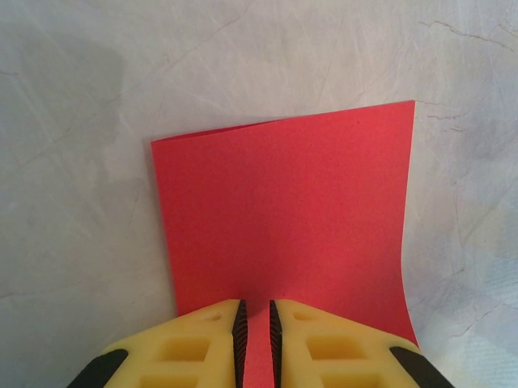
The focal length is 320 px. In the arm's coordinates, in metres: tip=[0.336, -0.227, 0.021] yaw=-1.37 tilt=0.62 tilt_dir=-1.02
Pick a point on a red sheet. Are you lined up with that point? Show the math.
Red sheet: pixel (283, 219)
Spot straight below the gripper: (253, 312)
Gap right in the image ≈ 0.010 m
Gap up in the image ≈ 0.028 m
Image right, in the arm's axes = (cos(yaw), sin(yaw)) = (cos(-1.37), sin(-1.37)) = (0.199, -0.980)
Image up, in the arm's axes = (-sin(yaw), cos(yaw)) = (0.980, 0.199)
Move = gap right × image right + gap up × image up = 0.010 × (0.199, -0.980) + 0.028 × (0.980, 0.199) = (0.029, -0.004) m
Goal = tip + move = (0.336, -0.227) + (0.029, -0.004) = (0.365, -0.231) m
Distance to move = √(0.029² + (-0.004)²) = 0.029 m
Lined up (within 0.02 m)? 0.029 ≥ 0.02, so no
